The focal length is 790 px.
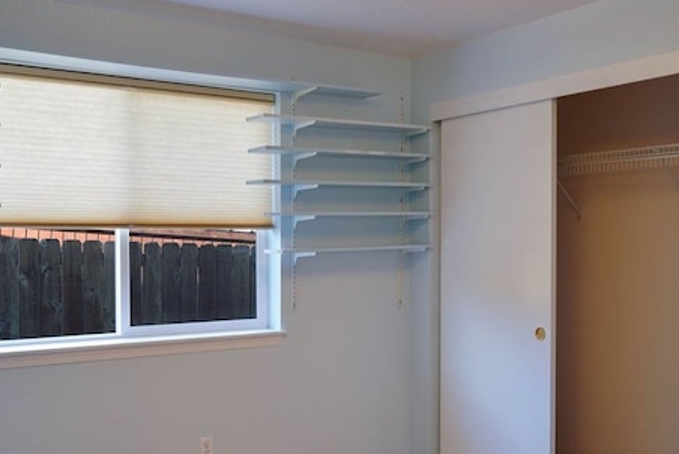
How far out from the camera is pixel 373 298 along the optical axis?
449cm

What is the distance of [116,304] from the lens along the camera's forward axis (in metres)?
3.82

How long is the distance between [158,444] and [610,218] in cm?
268

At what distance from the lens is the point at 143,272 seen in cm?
392

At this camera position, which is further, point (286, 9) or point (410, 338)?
point (410, 338)

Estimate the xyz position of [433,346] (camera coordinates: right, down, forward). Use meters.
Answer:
(0.53, 0.68, 4.47)

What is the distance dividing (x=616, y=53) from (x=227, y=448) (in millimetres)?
2613

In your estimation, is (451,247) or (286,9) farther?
(451,247)

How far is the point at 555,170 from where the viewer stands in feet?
12.5

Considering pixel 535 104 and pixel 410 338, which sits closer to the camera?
pixel 535 104

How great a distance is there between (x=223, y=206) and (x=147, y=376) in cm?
92

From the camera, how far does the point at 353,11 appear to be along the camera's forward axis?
3665mm

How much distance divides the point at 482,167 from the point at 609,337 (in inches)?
47.5

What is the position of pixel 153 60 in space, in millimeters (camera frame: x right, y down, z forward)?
(-866, -773, 3737)

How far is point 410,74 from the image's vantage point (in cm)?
463

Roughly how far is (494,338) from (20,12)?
2706 mm

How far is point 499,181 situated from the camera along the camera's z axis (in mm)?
4064

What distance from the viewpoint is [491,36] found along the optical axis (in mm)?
4100

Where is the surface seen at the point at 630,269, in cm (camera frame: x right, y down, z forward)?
(157, 23, 429)

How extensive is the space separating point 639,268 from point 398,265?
130 cm

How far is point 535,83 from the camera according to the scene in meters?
3.85
